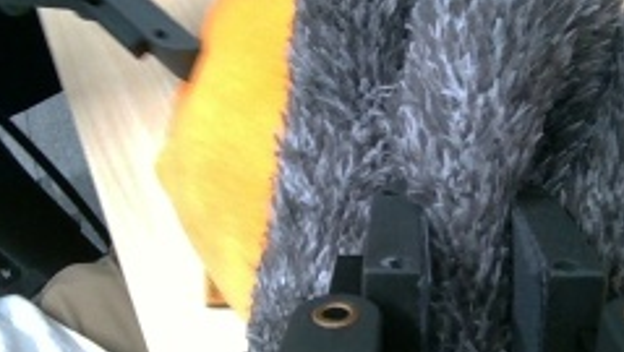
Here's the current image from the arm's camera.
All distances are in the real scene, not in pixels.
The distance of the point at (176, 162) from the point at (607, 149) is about 12.1 centimeters.
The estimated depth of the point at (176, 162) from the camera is 17.0 centimeters.
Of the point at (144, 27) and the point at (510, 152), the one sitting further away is the point at (144, 27).
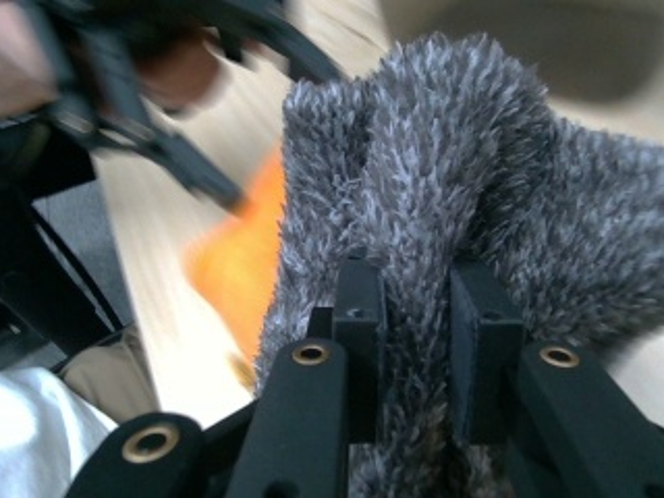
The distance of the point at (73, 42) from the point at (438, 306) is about 19.0 centimeters.
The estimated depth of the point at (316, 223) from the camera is 9.4 centimeters.
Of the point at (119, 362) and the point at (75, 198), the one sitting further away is the point at (75, 198).
